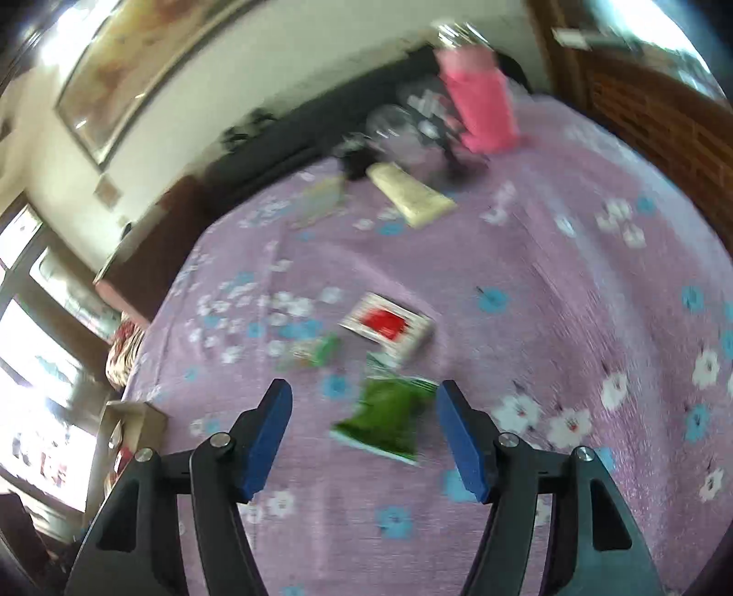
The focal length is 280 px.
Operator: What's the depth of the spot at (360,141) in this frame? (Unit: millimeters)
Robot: 375 millimeters.
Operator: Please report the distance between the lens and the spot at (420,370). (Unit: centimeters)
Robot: 18.5 centimeters.
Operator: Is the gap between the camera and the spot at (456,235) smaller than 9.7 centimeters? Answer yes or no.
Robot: No.
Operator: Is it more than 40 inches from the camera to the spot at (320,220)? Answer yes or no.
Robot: No.
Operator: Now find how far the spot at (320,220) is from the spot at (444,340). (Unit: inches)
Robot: 10.5 inches.
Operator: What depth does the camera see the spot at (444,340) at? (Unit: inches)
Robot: 7.4 inches.
